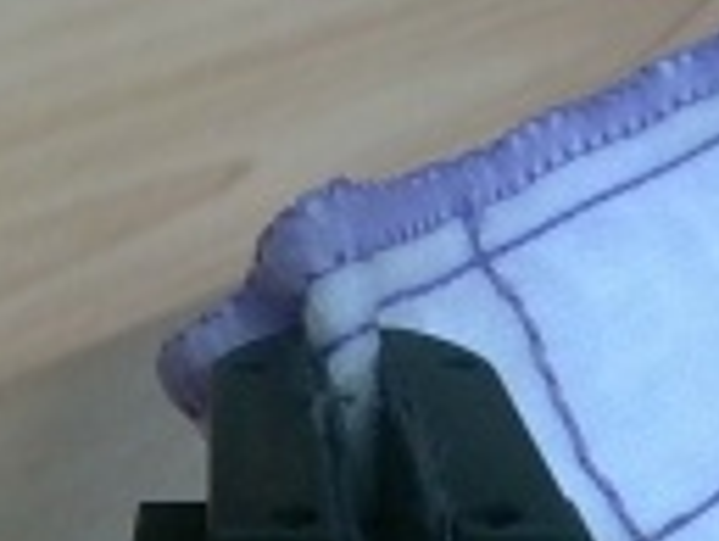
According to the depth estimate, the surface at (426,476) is 8 centimeters from the camera.
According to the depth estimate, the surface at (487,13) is 21 centimeters from the camera.
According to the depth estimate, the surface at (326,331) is 10 centimeters from the camera.
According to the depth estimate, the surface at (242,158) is 18 centimeters from the camera.
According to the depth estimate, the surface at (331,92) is 19 centimeters from the camera.
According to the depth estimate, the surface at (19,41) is 18 centimeters from the camera.
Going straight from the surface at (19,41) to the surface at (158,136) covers 3 centimeters.
